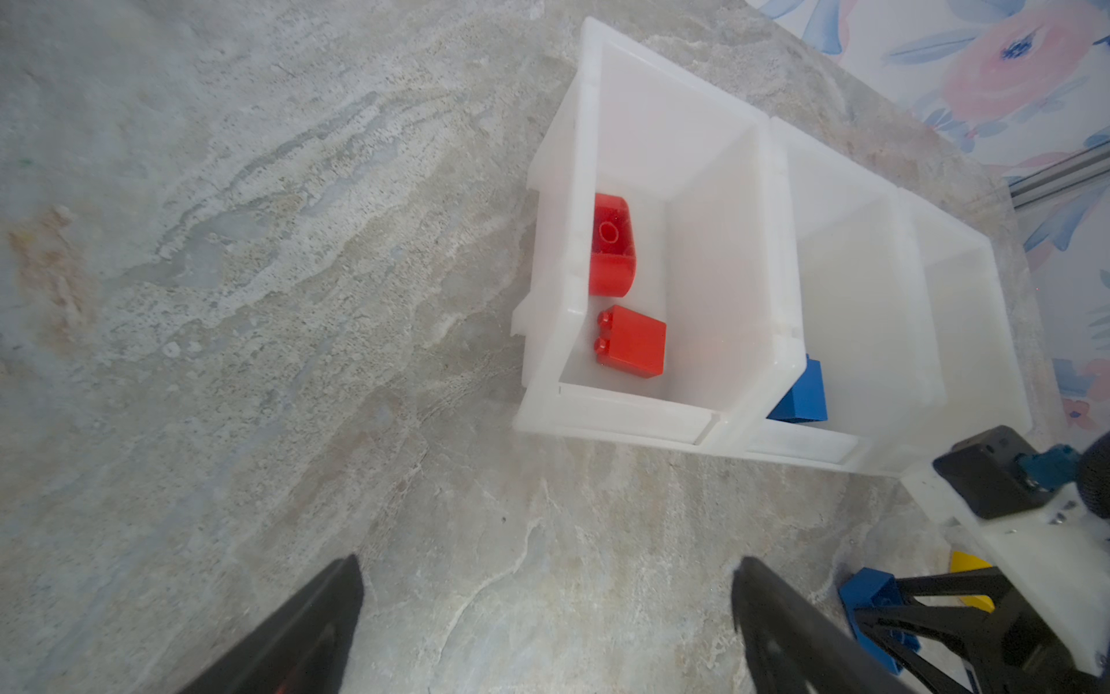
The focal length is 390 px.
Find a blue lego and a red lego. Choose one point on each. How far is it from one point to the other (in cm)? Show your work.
Blue lego: at (799, 408), depth ~ 25.1 cm
Red lego: at (630, 348), depth ~ 23.1 cm
Difference in the image plane ~ 11.9 cm
Depth difference = 25.1 - 23.1 = 2.0 cm
Distance = sqrt(difference in the image plane**2 + depth difference**2) = sqrt(11.9**2 + 2.0**2) = 12.1 cm
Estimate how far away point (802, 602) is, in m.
0.08
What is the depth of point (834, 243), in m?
0.29
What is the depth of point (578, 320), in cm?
15.4
